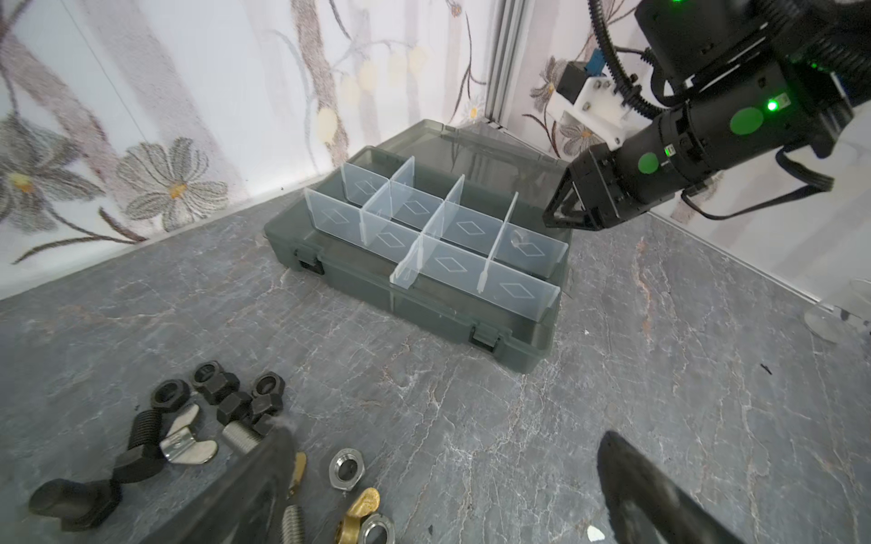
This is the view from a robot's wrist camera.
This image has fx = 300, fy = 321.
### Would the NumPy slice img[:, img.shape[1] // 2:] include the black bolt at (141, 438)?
no

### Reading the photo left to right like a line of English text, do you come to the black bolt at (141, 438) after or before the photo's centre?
before

